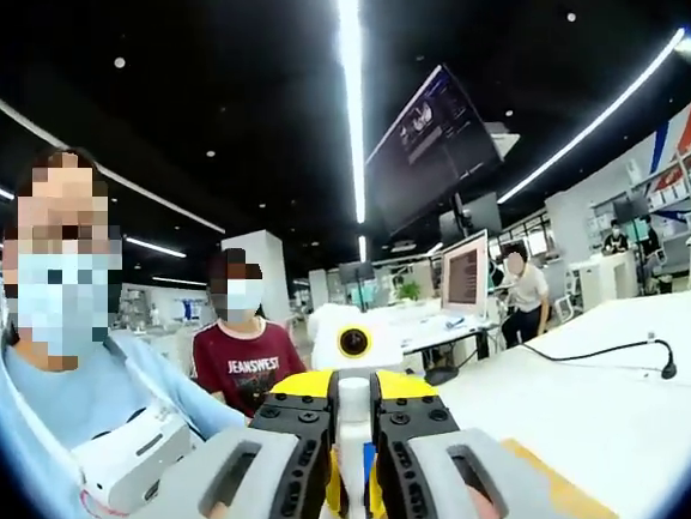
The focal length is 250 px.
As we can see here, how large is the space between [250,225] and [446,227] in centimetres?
373.2

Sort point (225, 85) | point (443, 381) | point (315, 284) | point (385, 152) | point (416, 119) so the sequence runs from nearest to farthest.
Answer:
point (443, 381) → point (416, 119) → point (385, 152) → point (225, 85) → point (315, 284)

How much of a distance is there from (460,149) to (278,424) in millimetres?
707

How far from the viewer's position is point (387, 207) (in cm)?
98.9

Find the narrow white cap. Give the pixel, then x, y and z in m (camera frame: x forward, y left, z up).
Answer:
[353, 398], at (0.104, -0.003, -0.064)

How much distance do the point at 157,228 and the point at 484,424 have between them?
5.15 m

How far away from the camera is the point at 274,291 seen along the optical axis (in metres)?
4.59

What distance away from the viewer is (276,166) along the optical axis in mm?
3009

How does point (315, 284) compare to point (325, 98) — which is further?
point (315, 284)

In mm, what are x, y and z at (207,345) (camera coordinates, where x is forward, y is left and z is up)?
(613, 393, -245)

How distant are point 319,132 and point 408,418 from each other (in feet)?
9.45

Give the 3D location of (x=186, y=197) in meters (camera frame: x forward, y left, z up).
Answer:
(3.164, 2.391, 0.917)

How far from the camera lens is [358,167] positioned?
9.868 ft

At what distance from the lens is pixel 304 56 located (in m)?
1.55

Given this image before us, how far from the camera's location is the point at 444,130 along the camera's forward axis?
0.61 m

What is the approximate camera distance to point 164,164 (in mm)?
2346

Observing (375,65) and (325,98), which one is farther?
(325,98)

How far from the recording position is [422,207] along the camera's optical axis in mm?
798
